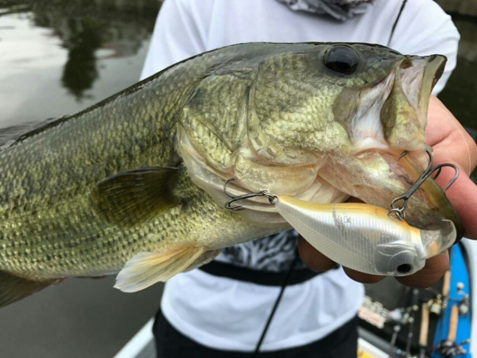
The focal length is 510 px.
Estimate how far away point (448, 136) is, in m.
0.245
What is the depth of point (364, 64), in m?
0.212
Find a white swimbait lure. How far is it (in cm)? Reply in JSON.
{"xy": [366, 236], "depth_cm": 18.8}
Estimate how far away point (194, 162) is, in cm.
23.7
